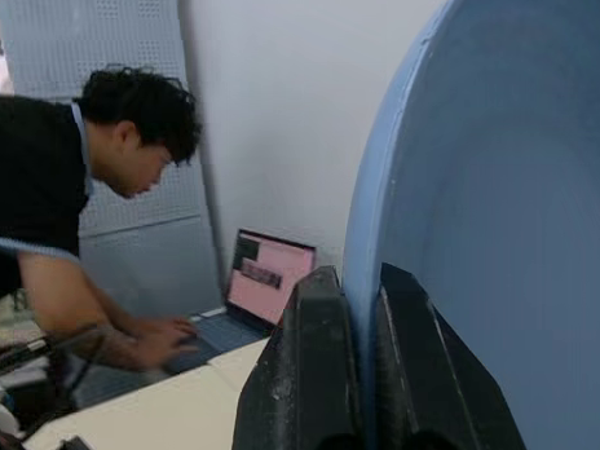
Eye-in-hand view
camera-to-person at (x=32, y=215) distance: 86.2 cm
larger camera distance point (x=486, y=111) or point (x=585, y=220): point (x=585, y=220)
Euclidean the blue plate at (x=535, y=239)–the person at (x=32, y=215): 88.1 cm
measured distance point (x=585, y=220) to point (x=486, y=111): 6.4 cm
measured depth of the blue plate at (x=535, y=239): 15.5 cm
point (x=516, y=250) camera range: 14.8 cm
farther item, point (x=71, y=190) vs point (x=494, y=145): point (x=71, y=190)
est. distance point (x=494, y=145) to point (x=380, y=148): 6.9 cm
